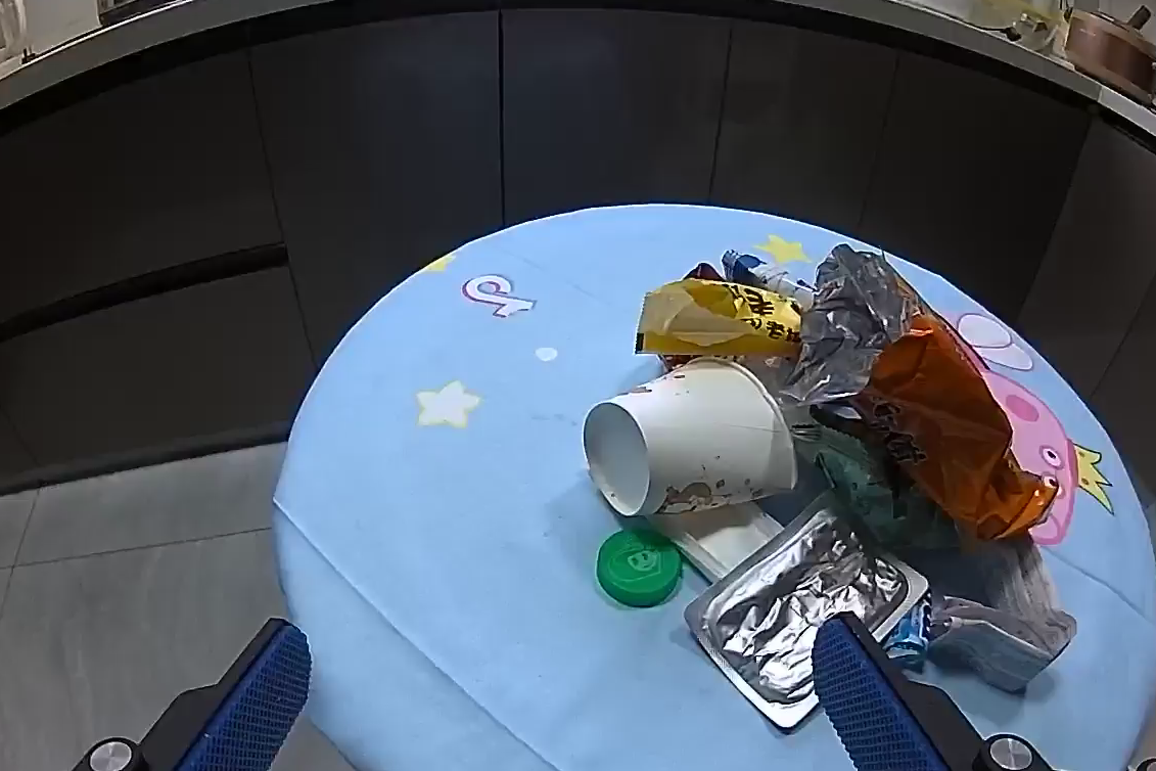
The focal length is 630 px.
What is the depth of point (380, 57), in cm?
67.7
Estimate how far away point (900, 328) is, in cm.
20.5
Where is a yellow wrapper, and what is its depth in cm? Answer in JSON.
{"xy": [693, 318], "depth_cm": 30.1}
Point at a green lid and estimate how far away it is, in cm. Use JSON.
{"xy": [636, 568], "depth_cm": 26.7}
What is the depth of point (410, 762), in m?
0.209
